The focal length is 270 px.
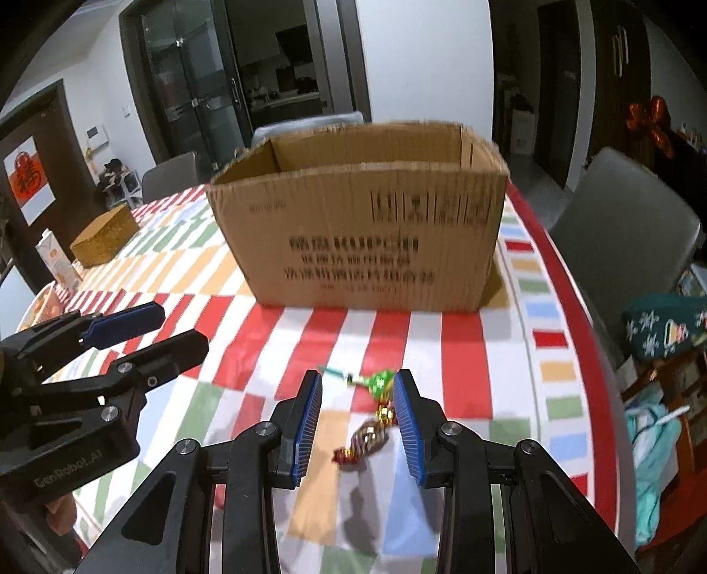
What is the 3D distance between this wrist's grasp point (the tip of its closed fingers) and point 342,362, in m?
0.112

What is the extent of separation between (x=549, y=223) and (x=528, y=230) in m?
1.761

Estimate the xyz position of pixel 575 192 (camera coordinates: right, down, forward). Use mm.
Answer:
(583, -299, 506)

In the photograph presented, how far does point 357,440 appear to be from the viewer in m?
0.175

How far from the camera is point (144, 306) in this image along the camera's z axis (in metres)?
0.131

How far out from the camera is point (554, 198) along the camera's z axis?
71.37 inches

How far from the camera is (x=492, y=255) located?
7.66 inches

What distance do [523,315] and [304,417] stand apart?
0.247 meters

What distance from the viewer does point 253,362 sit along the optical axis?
24.8 cm

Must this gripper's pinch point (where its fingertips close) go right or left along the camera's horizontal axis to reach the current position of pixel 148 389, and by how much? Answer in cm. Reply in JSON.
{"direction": "left", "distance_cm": 8.8}

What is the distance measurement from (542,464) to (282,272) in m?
0.237

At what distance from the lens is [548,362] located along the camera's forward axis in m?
0.205

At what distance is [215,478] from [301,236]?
0.180 m

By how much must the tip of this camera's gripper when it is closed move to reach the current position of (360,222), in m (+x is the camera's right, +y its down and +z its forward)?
(0.001, -0.095, 0.060)

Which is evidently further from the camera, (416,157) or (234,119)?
(234,119)

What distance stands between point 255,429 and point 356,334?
0.605ft

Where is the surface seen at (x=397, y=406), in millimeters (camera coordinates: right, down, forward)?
(17, 44, 110)

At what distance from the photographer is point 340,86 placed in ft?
3.605

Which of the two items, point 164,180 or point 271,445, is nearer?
point 271,445

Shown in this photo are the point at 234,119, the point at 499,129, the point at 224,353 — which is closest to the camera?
the point at 224,353

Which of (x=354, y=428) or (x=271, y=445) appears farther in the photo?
(x=354, y=428)

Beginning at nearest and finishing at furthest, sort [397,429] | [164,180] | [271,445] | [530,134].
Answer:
[271,445] → [397,429] → [164,180] → [530,134]

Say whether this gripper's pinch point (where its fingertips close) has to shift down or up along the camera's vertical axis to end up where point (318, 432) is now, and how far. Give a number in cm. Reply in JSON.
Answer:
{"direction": "down", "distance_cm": 6.4}

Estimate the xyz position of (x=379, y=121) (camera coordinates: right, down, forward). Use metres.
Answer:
(0.108, -0.887, 1.106)

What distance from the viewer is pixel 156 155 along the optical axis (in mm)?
1343

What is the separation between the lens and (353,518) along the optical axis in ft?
0.489

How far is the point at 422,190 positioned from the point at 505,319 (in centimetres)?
16.1
